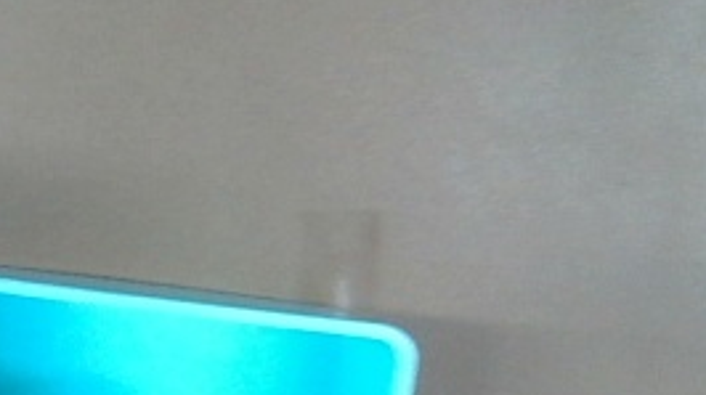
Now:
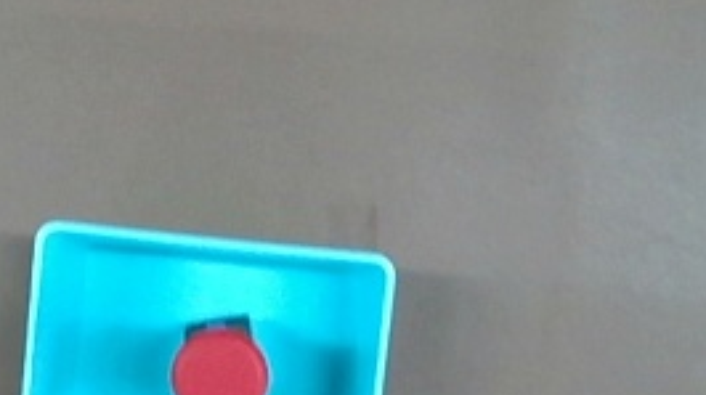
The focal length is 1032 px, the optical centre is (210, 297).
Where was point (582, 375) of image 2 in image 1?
out of view
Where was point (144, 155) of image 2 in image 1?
[18, 124]
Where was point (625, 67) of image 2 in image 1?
out of view
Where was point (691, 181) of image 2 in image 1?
out of view
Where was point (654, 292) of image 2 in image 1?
out of view
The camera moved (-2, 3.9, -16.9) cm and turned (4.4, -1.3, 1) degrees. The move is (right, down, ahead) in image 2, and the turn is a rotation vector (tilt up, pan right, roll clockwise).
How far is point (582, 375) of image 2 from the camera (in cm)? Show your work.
Same point in image 1: out of view, so can't triangulate
Depth by eye ~ 47.4 cm
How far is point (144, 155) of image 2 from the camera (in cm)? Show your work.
Same point in image 1: (18, 124)
Lens distortion: small
Without the rotation = (18, 124) rotated by (-4.4, 1.3, -1) degrees = (42, 208)
Disparity in x = 42 - 144 = -102 px
Pixels from centre = 42 - 210 = -168 px
Depth = (focal length * move right - pixels from centre * move ahead) / disparity = (1032 * (-2) - (-168) * (-16.9)) / (-102) = (-2064 - 2839.2) / (-102) = -4903.2 / (-102) = 48.1 cm
